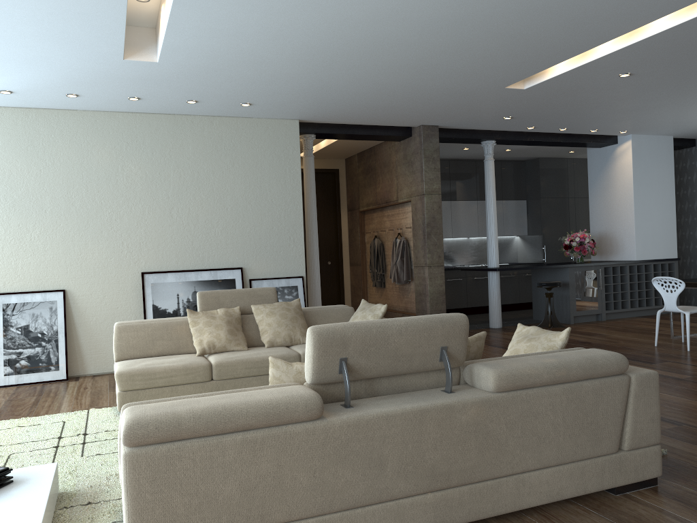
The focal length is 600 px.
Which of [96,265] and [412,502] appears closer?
[412,502]

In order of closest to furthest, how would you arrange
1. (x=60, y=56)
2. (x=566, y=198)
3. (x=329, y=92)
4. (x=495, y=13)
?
(x=495, y=13), (x=60, y=56), (x=329, y=92), (x=566, y=198)

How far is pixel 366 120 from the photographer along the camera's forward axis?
7.99m

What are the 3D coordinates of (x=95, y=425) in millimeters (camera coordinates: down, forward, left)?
(1255, 4609, 1931)

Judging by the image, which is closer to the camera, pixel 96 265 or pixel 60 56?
pixel 60 56

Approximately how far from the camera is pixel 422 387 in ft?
9.40

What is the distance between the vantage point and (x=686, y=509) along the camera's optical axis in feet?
9.14

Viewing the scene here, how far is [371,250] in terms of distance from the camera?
1027cm

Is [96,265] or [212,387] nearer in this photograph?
[212,387]

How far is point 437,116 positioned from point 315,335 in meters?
5.92

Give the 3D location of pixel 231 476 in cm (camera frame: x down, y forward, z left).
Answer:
(80, 226, 44)

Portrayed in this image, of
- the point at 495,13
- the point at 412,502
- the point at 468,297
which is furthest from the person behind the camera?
the point at 468,297

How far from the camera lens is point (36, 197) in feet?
21.8

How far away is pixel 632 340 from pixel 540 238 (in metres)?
4.59

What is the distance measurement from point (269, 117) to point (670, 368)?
5.29 metres

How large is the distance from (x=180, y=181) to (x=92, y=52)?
2364 mm

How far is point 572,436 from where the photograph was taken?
112 inches

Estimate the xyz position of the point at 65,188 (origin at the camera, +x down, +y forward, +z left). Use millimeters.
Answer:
(-809, 6738, 3165)

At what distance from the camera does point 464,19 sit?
4608 millimetres

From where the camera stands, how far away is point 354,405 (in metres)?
2.61

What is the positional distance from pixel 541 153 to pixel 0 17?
9506mm

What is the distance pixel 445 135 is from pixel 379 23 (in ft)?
14.5

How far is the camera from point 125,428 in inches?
84.1
